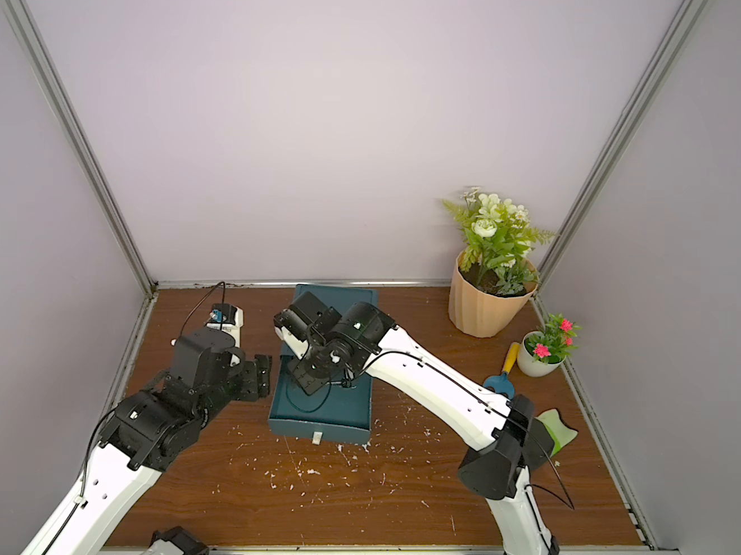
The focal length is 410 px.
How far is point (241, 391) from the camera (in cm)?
61.0
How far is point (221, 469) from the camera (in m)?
0.886
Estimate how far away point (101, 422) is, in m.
0.452
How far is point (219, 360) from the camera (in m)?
0.489
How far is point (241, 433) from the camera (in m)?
0.940
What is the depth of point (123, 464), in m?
0.426
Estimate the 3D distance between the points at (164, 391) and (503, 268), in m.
0.856
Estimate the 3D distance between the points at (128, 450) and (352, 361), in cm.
28.6
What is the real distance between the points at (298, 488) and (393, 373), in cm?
46.3
